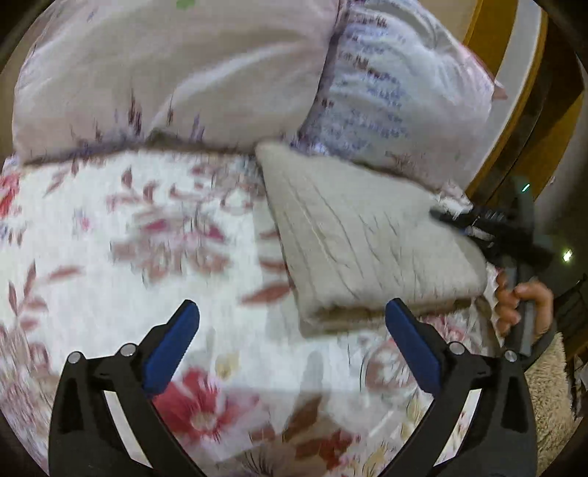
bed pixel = 110,238
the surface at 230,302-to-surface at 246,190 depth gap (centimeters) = 8.6
